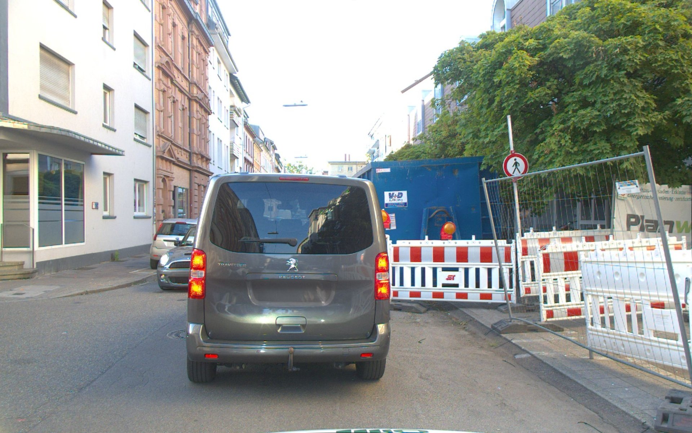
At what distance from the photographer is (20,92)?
13749mm

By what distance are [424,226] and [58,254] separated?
10312mm

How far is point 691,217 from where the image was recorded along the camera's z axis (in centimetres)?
989

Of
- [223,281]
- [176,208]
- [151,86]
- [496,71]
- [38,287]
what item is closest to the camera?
[223,281]

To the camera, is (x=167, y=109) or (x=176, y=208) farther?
(x=176, y=208)

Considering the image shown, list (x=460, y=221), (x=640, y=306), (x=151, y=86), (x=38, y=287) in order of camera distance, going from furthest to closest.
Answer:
1. (x=151, y=86)
2. (x=38, y=287)
3. (x=460, y=221)
4. (x=640, y=306)

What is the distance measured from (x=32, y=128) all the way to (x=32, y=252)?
3153 millimetres

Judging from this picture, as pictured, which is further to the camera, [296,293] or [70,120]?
[70,120]

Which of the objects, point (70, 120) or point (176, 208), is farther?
point (176, 208)

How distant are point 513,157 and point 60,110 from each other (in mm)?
12622

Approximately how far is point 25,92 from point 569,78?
12.3 meters

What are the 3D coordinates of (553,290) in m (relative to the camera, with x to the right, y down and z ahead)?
(2.89, 1.06, 8.33)

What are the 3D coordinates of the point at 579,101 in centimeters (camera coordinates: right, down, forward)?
(350, -163, 895)

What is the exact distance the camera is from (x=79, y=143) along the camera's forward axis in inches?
619

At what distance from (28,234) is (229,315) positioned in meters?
11.9

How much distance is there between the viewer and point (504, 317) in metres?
8.83

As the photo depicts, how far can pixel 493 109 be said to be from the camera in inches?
403

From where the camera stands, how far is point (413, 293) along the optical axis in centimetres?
999

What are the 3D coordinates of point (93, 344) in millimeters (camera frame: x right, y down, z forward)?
(-3080, 1499, 6954)

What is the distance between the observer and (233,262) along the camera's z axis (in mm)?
4907

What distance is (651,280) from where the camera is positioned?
17.8 feet

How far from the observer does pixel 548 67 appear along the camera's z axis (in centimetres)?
991

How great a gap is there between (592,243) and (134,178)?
59.2 ft
